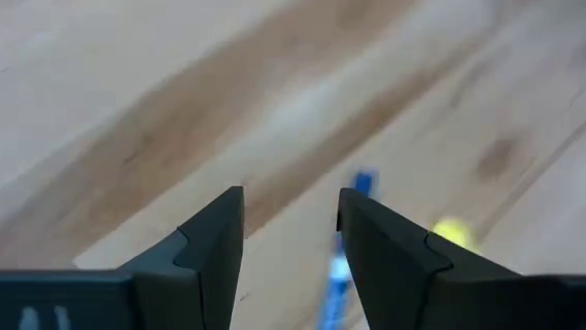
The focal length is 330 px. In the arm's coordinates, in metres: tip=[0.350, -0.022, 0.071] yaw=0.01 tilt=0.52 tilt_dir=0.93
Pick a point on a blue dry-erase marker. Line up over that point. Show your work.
Blue dry-erase marker: at (366, 179)
Spot straight below the gripper: (244, 192)
Error right in the picture ≈ 0.071 m
Error up in the picture ≈ 0.006 m
Picture right, in the arm's axes = (cos(yaw), sin(yaw)) = (cos(0.01), sin(0.01)) = (1.000, 0.010)
Picture up, in the arm's axes = (-sin(yaw), cos(yaw)) = (-0.010, 1.000)
Move = error right * picture right + error up * picture up = 0.071 * (1.000, 0.010) + 0.006 * (-0.010, 1.000) = (0.071, 0.007) m
New position = tip + move = (0.350, -0.022) + (0.071, 0.007) = (0.421, -0.015) m
Distance to move = sqrt(0.071^2 + 0.007^2) = 0.071 m
Lined up before moving (within 0.02 m)? 0.071 >= 0.02, so no
